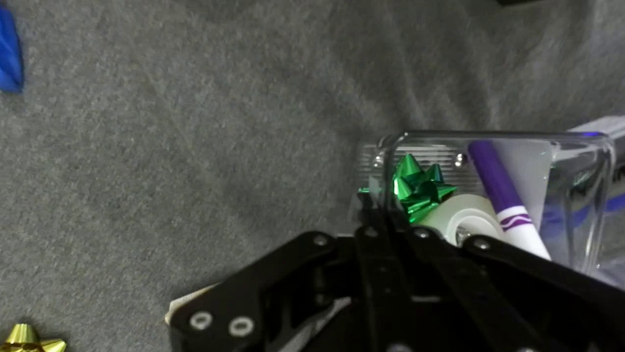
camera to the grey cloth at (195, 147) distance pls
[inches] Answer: around 9.9 inches
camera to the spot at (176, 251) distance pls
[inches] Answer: around 10.8 inches
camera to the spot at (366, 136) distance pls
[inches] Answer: around 10.2 inches
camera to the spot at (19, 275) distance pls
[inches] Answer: around 10.5 inches
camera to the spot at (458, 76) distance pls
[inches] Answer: around 9.9 inches
